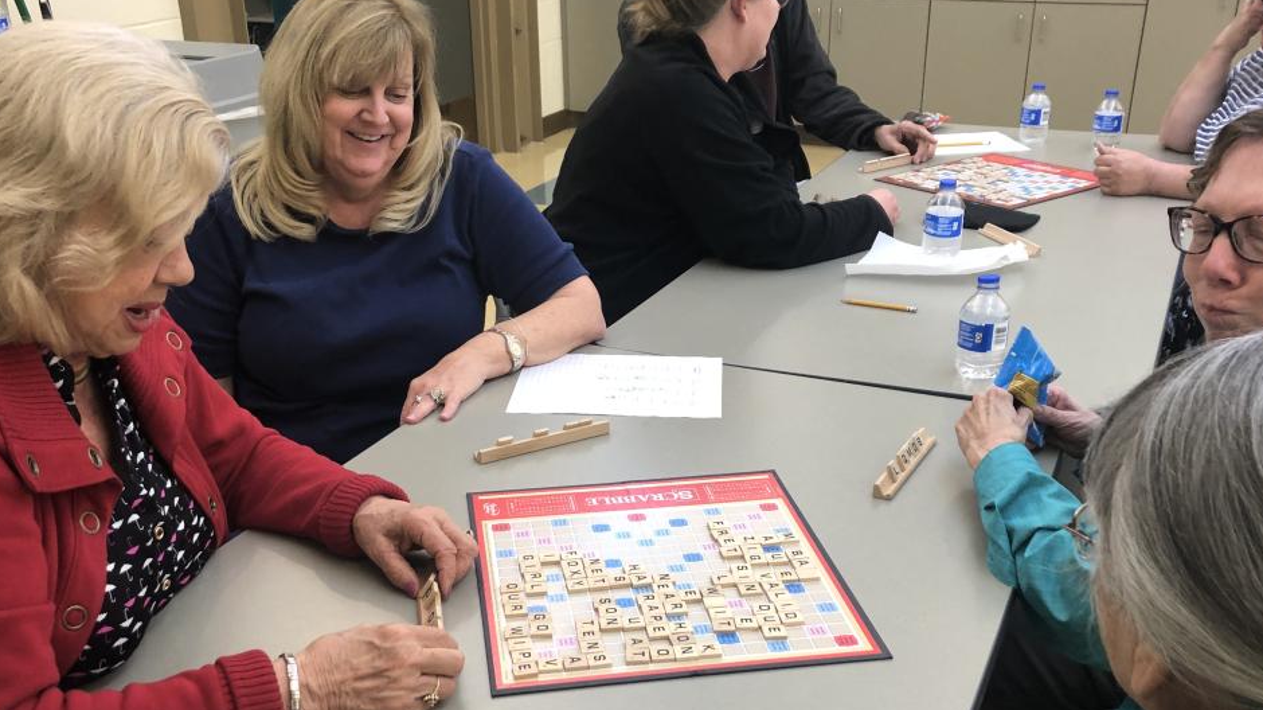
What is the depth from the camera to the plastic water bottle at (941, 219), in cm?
244.3
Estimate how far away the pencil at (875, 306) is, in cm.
222.3
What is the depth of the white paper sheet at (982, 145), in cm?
335.4
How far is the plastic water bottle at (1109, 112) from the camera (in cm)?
338.9
